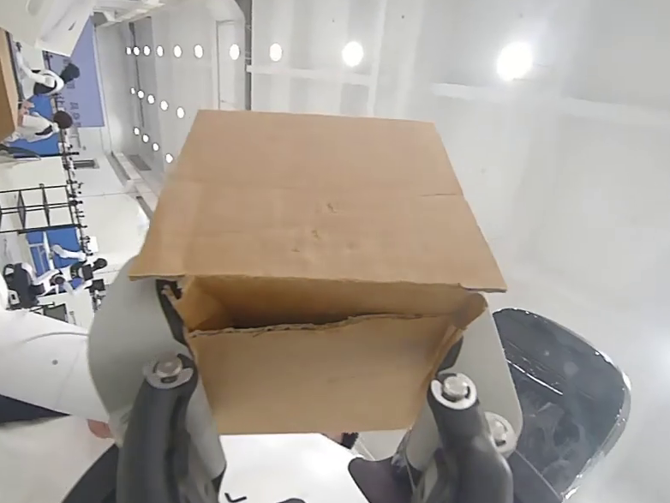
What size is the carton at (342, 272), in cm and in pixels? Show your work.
Physical size ≈ 8.7 cm
Opposite edges: (128, 272), (500, 272)
Apparent size = 500 − 128 = 372 px
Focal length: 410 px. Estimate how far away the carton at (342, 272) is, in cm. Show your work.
Distance = focal length × physical size / apparent size = 410 × 8.7 / 372 = 9.6 cm
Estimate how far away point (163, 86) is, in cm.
803.4
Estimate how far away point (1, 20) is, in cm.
88.5
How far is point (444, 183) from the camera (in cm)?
11.9
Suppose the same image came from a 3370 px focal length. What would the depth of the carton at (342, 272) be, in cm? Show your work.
Distance = focal length × physical size / apparent size = 3370 × 8.7 / 372 = 78.8 cm
